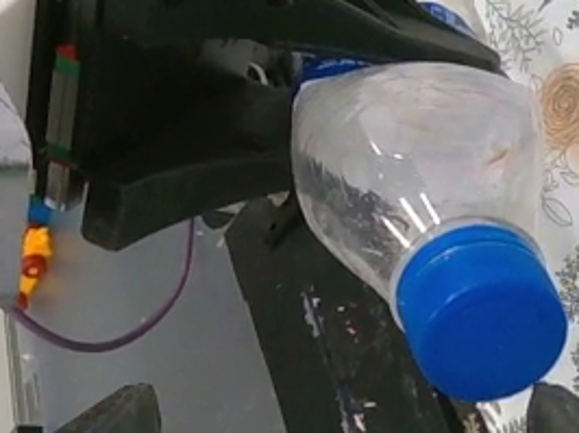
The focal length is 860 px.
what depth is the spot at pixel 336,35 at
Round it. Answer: 23 centimetres
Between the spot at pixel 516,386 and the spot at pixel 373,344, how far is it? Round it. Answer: 32 centimetres
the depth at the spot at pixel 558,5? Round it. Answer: 40 centimetres
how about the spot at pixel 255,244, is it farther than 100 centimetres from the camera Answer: no
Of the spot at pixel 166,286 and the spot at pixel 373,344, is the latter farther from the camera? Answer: no
